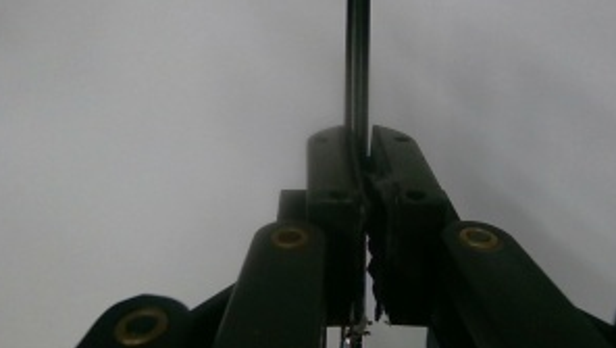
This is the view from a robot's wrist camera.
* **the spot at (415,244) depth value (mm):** 77
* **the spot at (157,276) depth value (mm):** 186
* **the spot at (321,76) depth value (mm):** 197
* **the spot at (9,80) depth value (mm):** 212
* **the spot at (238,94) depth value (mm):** 199
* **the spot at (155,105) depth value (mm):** 202
